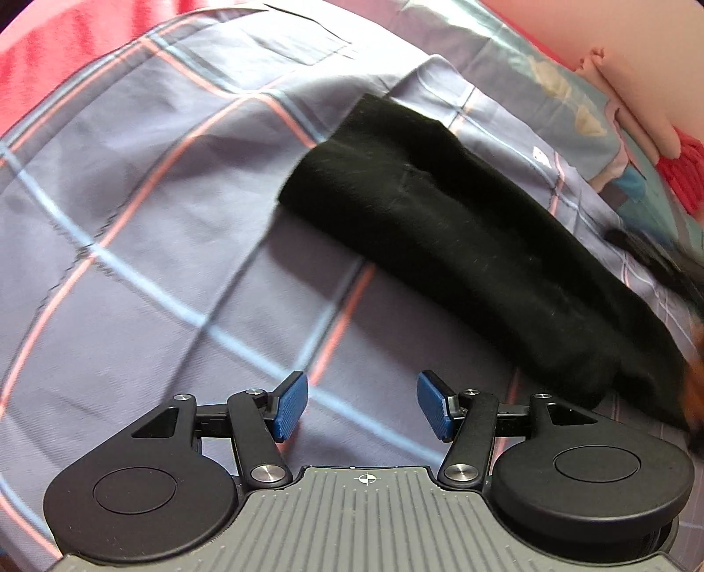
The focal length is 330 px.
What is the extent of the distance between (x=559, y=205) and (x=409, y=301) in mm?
257

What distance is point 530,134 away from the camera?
36.6 cm

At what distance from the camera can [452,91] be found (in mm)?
324

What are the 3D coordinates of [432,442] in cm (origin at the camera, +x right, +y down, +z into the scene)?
(4.3, 8.9, 18.7)

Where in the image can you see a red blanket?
(66, 57)

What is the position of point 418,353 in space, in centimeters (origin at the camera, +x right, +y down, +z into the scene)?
(3.5, 3.4, 20.2)

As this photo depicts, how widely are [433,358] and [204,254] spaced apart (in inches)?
6.09

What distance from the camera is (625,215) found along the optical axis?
0.70m

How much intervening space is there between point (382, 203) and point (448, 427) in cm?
13.9

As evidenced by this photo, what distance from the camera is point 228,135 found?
196 mm

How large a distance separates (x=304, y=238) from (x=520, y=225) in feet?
0.57

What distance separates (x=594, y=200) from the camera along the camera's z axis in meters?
0.37

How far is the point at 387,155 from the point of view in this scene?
8.76 inches

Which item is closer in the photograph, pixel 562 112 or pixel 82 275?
pixel 82 275

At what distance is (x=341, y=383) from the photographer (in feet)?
0.59

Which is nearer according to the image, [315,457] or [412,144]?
[315,457]

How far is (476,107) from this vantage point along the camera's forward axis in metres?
0.33

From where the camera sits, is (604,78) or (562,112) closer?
(562,112)
